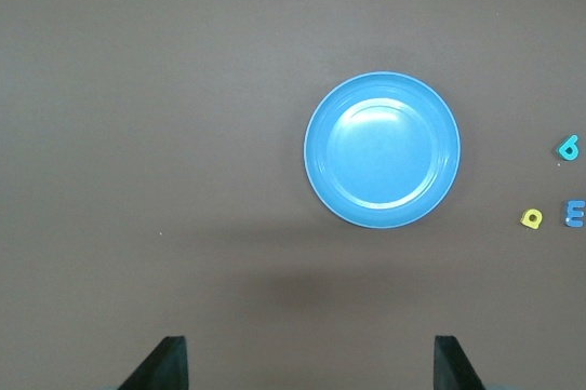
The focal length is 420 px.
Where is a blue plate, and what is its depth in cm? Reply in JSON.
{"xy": [383, 150], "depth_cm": 54.5}
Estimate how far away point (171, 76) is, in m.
0.533
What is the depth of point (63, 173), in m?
0.543
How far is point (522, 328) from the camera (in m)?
0.588
